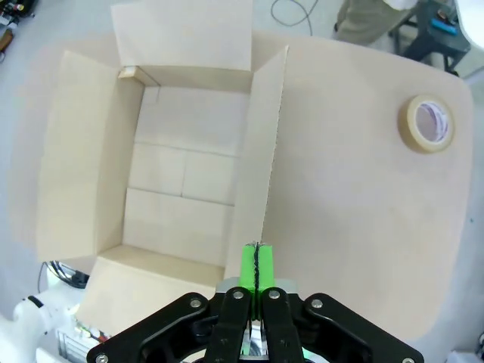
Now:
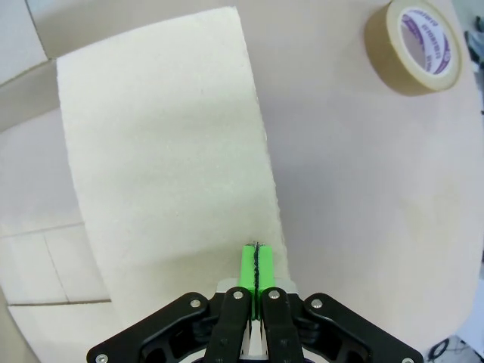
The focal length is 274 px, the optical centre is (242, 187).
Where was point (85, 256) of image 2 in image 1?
[209, 173]
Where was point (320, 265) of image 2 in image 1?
[334, 227]
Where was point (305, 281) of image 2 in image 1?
[323, 233]
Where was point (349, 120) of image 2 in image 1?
[374, 153]
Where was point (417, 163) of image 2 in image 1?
[409, 192]
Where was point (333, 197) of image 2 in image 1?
[353, 190]
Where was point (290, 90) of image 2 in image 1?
[348, 128]
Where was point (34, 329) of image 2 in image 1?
[138, 209]
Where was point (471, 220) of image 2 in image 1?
[443, 249]
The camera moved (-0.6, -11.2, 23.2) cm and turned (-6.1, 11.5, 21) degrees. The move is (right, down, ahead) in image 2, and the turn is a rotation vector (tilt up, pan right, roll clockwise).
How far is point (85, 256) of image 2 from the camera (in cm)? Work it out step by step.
In image 1: (209, 173)
Lens distortion: too large to triangulate
Depth: about 25.9 cm
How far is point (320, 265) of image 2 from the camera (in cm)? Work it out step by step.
In image 1: (334, 227)
Lens distortion: too large to triangulate
Depth: about 28.5 cm
